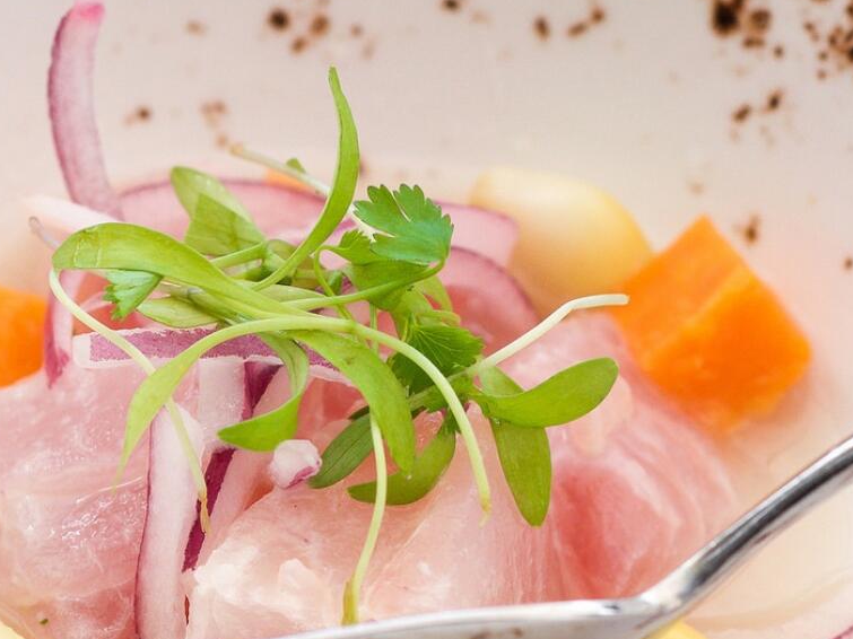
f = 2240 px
[INFO] the orange sweet potato cube at column 712, row 331–the green herb garnish at column 338, row 329 distance: 2 in
[INFO] the orange sweet potato cube at column 712, row 331 or the green herb garnish at column 338, row 329 in front: The green herb garnish
[INFO] distance between the red onion slice at column 181, row 496 and the point at column 565, row 95: 3 in
